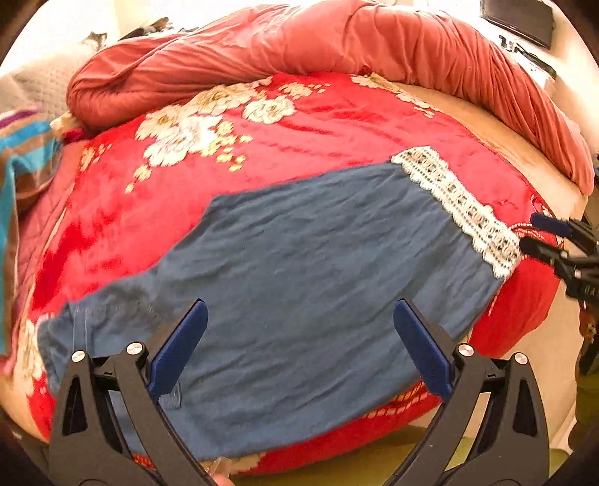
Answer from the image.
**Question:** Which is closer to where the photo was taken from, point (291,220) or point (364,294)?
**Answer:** Point (364,294).

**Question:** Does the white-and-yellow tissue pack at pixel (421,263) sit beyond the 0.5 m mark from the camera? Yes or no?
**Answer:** White-and-yellow tissue pack not found.

